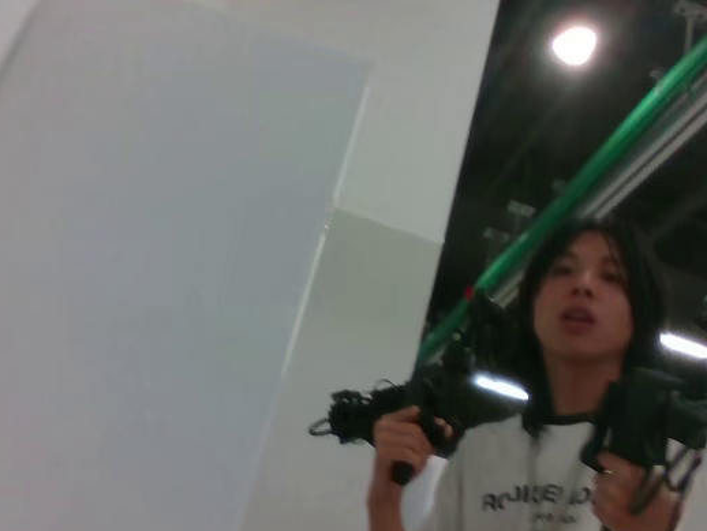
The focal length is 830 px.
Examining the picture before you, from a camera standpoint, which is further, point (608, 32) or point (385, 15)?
point (608, 32)

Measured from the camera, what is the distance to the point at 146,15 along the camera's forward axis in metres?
0.945

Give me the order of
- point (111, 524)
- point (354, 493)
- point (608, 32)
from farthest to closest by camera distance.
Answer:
point (608, 32), point (354, 493), point (111, 524)

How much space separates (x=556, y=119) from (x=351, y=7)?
194.0cm

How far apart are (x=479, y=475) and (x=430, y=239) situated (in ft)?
3.061

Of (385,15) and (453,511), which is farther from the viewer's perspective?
(385,15)

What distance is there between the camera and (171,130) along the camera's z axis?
0.896 m

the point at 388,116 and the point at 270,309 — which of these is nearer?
the point at 270,309

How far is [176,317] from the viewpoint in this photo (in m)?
0.817

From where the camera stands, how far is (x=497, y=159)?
4.143 metres

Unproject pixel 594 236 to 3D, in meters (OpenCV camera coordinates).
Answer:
(0.311, -0.037, 1.087)

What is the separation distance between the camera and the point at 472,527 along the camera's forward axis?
3.420ft

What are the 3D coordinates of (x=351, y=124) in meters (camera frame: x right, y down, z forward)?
(-0.002, -0.161, 0.958)

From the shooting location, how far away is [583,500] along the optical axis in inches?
38.63

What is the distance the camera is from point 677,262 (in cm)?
414.1

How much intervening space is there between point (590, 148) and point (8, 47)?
10.952 feet

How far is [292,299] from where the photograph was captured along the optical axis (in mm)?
857

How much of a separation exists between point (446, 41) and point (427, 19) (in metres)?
0.074

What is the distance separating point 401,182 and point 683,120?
1.138m

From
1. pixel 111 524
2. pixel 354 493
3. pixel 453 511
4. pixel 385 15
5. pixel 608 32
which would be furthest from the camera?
pixel 608 32

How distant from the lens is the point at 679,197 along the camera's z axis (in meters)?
3.724

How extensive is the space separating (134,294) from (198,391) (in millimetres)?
116

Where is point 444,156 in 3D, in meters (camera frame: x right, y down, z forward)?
(0.218, -0.263, 2.014)
